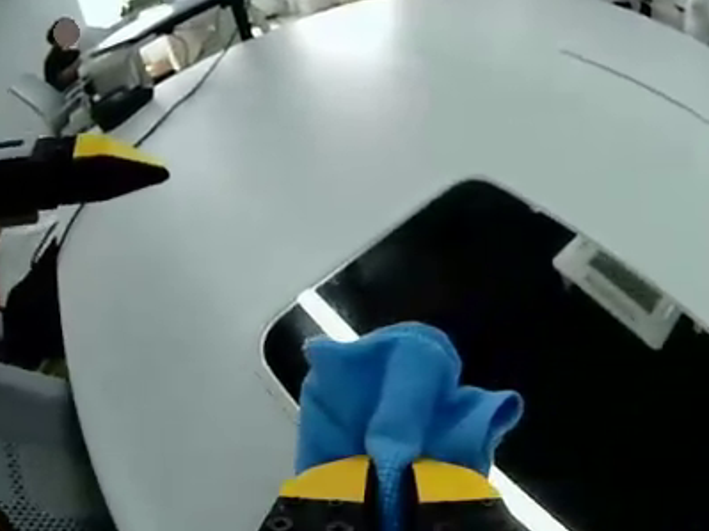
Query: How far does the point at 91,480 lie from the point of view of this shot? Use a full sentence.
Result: Along the camera's viewing axis, the point at 91,480 is 13.4 centimeters out.
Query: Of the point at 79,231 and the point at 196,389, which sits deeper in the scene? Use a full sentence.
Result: Seen from the camera, of the point at 79,231 and the point at 196,389 the further one is the point at 79,231.
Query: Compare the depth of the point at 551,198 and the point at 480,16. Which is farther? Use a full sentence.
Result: Of the point at 551,198 and the point at 480,16, the camera is farther from the point at 480,16.
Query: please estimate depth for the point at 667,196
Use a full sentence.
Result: From the lens, the point at 667,196 is about 18.8 centimeters away.
